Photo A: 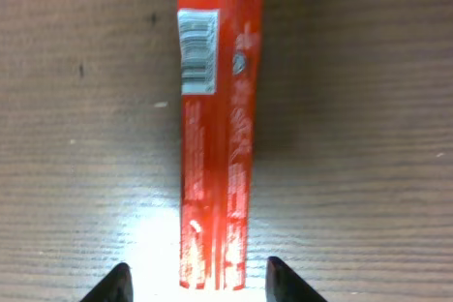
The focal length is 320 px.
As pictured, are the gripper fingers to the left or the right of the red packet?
left
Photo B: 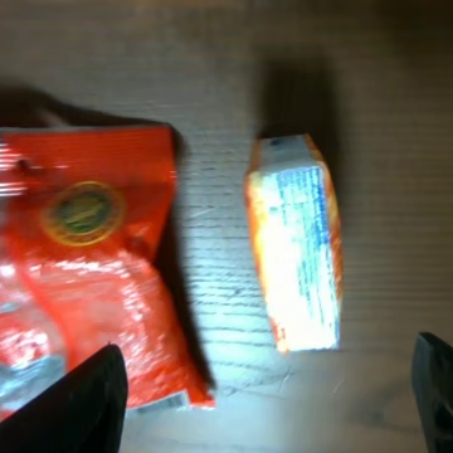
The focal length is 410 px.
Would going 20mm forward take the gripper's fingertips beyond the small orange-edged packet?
nope
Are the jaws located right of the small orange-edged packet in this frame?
nope
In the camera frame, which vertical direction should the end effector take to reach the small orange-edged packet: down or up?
up
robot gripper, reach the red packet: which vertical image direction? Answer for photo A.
up
